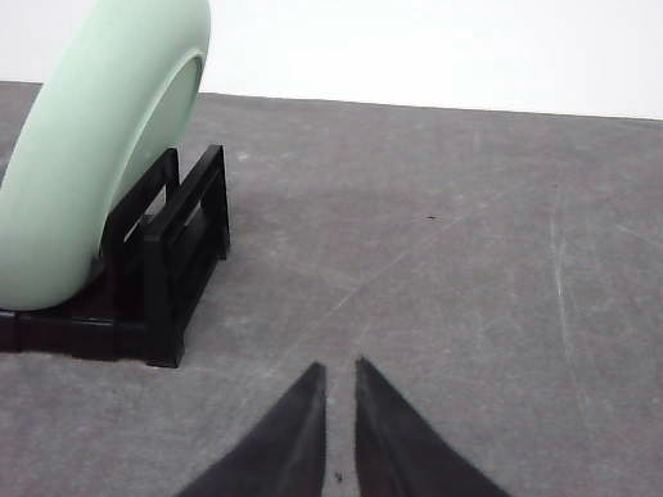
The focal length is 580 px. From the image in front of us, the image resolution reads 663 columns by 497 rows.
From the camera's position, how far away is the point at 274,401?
0.288 meters

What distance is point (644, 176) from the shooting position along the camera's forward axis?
0.546m

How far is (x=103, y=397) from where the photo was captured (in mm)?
286

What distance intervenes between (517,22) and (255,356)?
0.531m

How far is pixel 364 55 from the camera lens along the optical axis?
0.689 m

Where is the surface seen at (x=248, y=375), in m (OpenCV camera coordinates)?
(-0.043, 0.066, 0.303)

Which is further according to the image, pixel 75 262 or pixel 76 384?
pixel 76 384

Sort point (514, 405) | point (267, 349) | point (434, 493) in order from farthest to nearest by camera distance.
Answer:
point (267, 349)
point (514, 405)
point (434, 493)

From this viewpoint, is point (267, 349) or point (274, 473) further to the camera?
point (267, 349)

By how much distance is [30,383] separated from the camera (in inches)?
11.50

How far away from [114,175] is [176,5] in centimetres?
8.0

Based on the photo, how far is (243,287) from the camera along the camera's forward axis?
1.214ft

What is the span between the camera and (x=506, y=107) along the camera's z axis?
0.708 m

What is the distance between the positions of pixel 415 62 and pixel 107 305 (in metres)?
0.511

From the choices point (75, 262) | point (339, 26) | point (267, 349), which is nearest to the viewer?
point (75, 262)

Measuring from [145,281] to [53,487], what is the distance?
0.094 m

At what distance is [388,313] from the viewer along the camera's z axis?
352 mm

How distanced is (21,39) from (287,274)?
54.2 centimetres

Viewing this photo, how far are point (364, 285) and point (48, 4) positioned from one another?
0.561 meters

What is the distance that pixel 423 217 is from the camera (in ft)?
1.509

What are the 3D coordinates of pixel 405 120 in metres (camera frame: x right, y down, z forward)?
(0.084, -0.147, 0.660)

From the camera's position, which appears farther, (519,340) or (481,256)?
(481,256)

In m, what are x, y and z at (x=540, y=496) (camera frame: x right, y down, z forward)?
(0.089, 0.105, 0.248)
